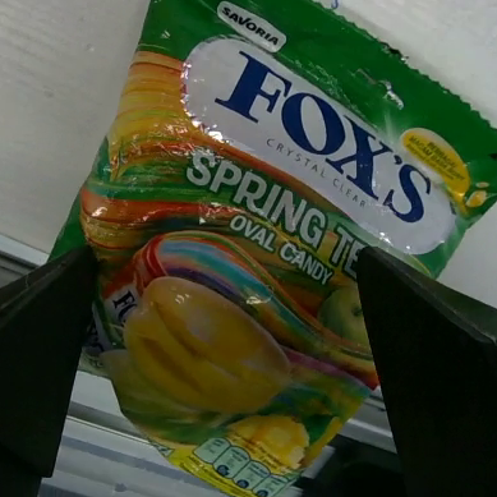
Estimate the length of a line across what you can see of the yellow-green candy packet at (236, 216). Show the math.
Physical size ≈ 12.6 cm
Edge pixels: (111, 382), (372, 36)
Size in pixels = sqrt((372 - 111)^2 + (382 - 36)^2) = 433 px
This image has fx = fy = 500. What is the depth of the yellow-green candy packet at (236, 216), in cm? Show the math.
Distance = focal length * physical size / size in pixels = 500 * 12.6 / 433 = 14.5 cm
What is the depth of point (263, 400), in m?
0.142
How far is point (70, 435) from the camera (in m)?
0.223
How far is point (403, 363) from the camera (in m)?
0.114
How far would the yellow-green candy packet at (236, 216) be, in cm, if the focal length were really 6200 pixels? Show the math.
Distance = focal length * physical size / size in pixels = 6200 * 12.6 / 433 = 180.4 cm
